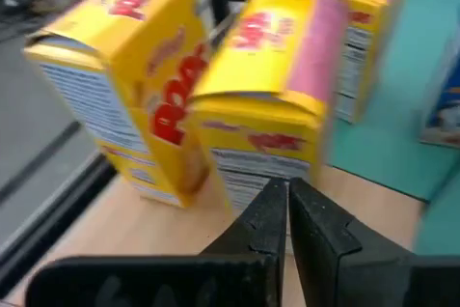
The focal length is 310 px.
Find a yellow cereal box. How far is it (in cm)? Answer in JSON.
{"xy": [119, 54], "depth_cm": 11.9}
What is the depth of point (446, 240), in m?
0.220
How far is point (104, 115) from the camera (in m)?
0.139
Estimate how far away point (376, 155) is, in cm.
26.9
